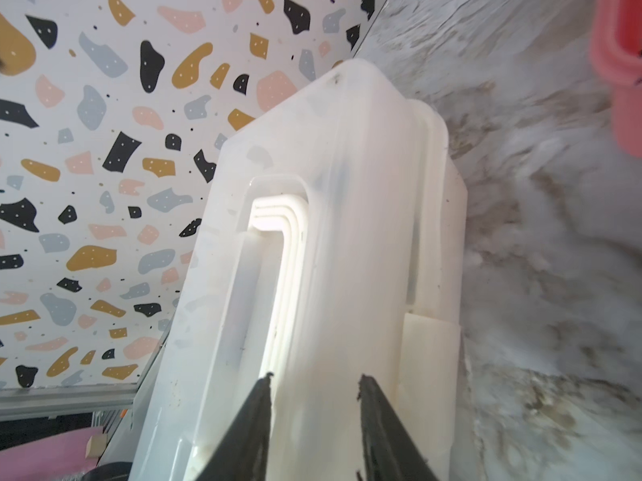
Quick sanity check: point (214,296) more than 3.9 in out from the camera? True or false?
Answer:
true
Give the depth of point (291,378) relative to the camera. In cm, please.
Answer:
8.8 cm from the camera.
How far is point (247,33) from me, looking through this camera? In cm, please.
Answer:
About 35.0 cm.
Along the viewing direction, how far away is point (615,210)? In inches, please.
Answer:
Depth: 5.7 in.
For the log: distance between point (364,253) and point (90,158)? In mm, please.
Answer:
Estimated: 406 mm.
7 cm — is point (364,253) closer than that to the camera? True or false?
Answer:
false
